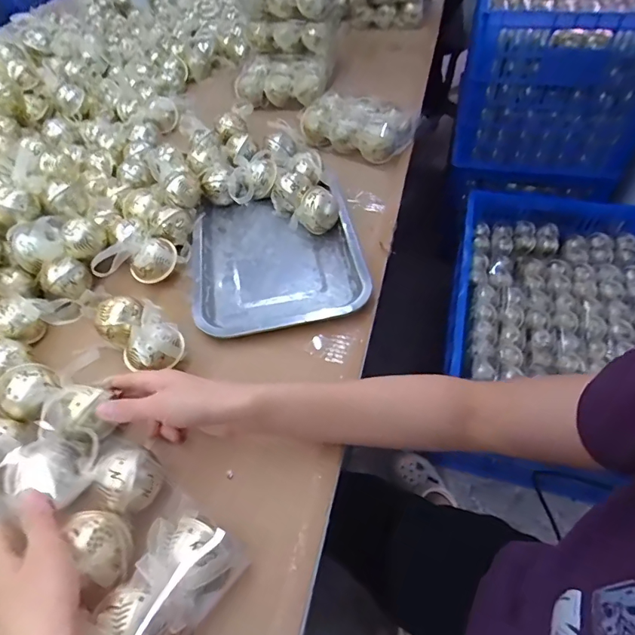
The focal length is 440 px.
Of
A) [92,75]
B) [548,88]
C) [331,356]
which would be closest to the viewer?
[331,356]

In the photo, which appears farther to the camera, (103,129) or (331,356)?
(103,129)

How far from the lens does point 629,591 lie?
242mm

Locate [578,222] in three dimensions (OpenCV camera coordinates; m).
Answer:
(0.800, -0.291, 1.345)

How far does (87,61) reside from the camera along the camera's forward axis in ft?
2.800

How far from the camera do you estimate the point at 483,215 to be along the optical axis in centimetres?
137.1

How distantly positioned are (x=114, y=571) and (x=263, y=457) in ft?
0.479

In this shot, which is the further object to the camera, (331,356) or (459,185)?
(459,185)

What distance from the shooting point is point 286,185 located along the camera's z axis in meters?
0.598

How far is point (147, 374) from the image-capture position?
40.3 centimetres

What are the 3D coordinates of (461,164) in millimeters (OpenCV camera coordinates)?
(459, -485, 1393)

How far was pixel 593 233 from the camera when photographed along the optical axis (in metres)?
1.229

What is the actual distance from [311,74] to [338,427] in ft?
2.371

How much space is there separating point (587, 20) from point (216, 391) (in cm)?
125.3

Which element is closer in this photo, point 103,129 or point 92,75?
point 103,129

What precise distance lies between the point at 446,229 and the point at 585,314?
2.228ft

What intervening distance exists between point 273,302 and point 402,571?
1.365 feet

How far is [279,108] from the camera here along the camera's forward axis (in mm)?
847

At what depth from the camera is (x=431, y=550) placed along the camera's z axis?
620 millimetres

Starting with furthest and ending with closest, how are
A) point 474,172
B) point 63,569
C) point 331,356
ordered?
point 474,172 > point 331,356 > point 63,569

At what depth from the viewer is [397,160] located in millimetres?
716

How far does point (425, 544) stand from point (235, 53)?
1.010m

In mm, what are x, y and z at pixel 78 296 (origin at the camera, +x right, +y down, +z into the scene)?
(-294, -26, 539)
